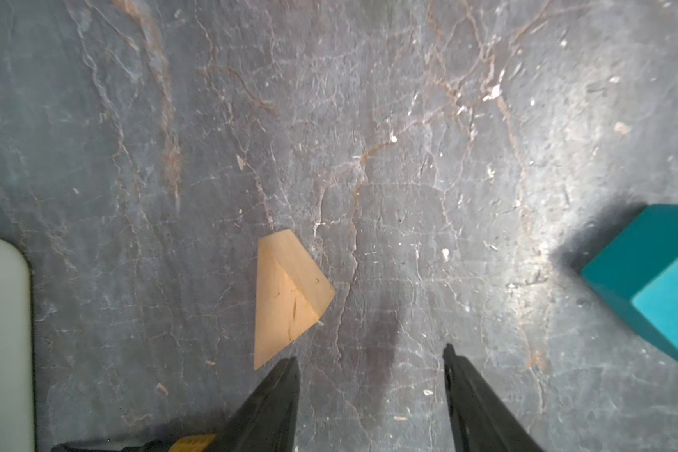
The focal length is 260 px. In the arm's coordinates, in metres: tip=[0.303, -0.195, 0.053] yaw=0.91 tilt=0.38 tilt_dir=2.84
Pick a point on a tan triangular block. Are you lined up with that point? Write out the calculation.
Tan triangular block: at (288, 260)
Where the gripper would land: (379, 319)
Error right in the picture ≈ -0.047 m
Error up in the picture ≈ 0.029 m
Picture right, in the arm's axes = (cos(yaw), sin(yaw)) = (cos(0.91), sin(0.91)) = (0.614, 0.790)
Picture up, in the arm's axes = (-sin(yaw), cos(yaw)) = (-0.790, 0.614)
Move = error right × picture right + error up × picture up = -0.047 × (0.614, 0.790) + 0.029 × (-0.790, 0.614) = (-0.052, -0.019) m
Goal = tip + move = (0.303, -0.195) + (-0.052, -0.019) = (0.251, -0.214) m
Length of the move = √((-0.052)² + (-0.019)²) = 0.055 m
Lined up (within 0.02 m)? 0.055 ≥ 0.02, so no
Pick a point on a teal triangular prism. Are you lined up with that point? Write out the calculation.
Teal triangular prism: at (657, 273)
Where the gripper would land: (379, 319)
Error right in the picture ≈ 0.103 m
Error up in the picture ≈ 0.033 m
Picture right, in the arm's axes = (cos(yaw), sin(yaw)) = (cos(0.91), sin(0.91)) = (0.614, 0.790)
Picture up, in the arm's axes = (-sin(yaw), cos(yaw)) = (-0.790, 0.614)
Move = error right × picture right + error up × picture up = 0.103 × (0.614, 0.790) + 0.033 × (-0.790, 0.614) = (0.037, 0.102) m
Goal = tip + move = (0.303, -0.195) + (0.037, 0.102) = (0.340, -0.093) m
Length of the move = √(0.037² + 0.102²) = 0.109 m
Lined up (within 0.02 m)? 0.109 ≥ 0.02, so no
